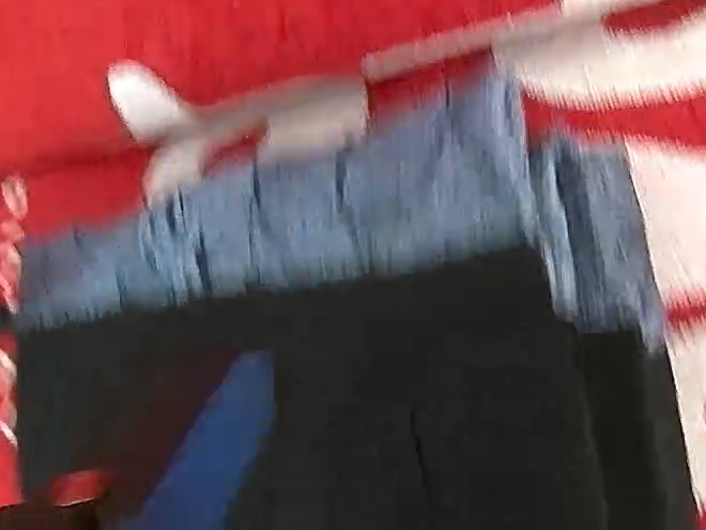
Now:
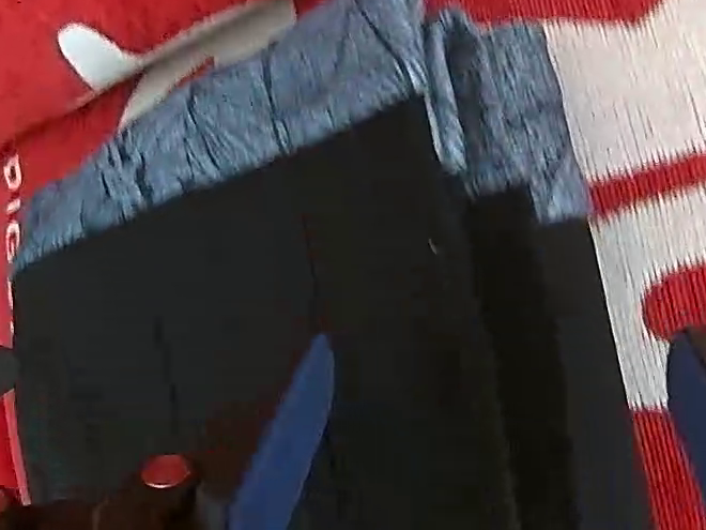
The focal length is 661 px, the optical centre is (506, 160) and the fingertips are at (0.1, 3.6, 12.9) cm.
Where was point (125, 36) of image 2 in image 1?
[188, 89]
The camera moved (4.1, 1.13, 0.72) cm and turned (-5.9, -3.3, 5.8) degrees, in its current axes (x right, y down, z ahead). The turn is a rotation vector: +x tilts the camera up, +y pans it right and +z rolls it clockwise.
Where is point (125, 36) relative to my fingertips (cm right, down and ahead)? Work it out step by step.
In image 1: (188, 89)
Lens distortion: too large to triangulate
Depth by eye ~ 24.6 cm
Right of the camera ~ -16.3 cm
Down from the camera ~ -5.3 cm
Offset = (right, down, depth) - fingertips = (-16.3, -5.3, 24.6) - (0.1, 3.6, 12.9) = (-16.4, -8.9, 11.7) cm
Would closing now pinch that exact spot? no
